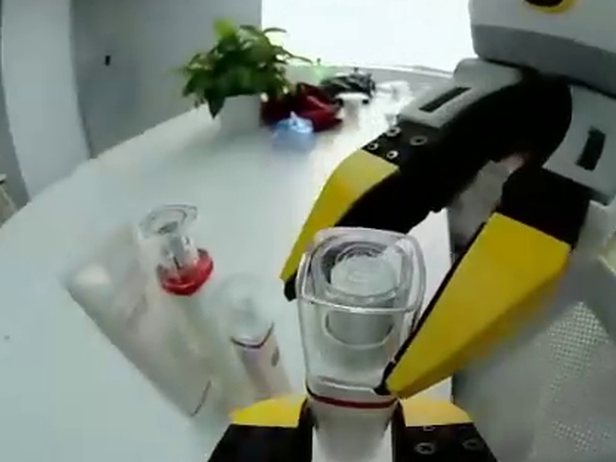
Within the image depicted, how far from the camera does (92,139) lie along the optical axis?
8.937 ft

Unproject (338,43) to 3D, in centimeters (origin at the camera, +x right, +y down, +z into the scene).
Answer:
(17.6, -133.8, 193.9)

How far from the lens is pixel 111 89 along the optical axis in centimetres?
241.2

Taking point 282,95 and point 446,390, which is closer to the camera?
point 446,390

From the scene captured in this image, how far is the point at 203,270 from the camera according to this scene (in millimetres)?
204

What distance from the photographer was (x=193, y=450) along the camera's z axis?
201 mm

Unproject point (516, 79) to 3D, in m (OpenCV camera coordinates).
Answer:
(0.079, -0.063, 0.093)

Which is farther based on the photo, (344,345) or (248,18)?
(248,18)

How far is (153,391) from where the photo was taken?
249 mm

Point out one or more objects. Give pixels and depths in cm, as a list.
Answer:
- white tube [141,327]: 15.4 cm

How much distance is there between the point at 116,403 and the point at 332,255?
0.30 m

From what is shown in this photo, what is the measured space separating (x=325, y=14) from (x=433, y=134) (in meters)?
2.31

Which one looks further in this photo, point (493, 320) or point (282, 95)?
point (282, 95)

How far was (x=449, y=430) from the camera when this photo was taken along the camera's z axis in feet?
0.23

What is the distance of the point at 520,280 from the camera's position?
0.168 feet

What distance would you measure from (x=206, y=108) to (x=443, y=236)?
1.38 m

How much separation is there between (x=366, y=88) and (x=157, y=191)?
110.0 cm

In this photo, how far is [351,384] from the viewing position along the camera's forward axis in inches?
2.76
